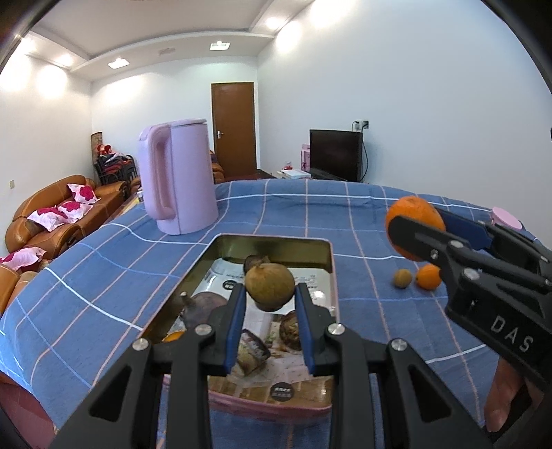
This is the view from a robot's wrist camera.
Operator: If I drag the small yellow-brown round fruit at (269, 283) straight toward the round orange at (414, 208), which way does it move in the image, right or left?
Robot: right
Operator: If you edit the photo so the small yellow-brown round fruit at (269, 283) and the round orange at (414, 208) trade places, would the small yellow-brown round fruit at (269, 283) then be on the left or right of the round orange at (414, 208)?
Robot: right
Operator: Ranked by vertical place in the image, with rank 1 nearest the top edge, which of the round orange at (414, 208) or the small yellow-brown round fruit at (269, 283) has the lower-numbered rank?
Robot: the round orange
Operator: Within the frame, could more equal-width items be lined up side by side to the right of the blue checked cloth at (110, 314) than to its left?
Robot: yes
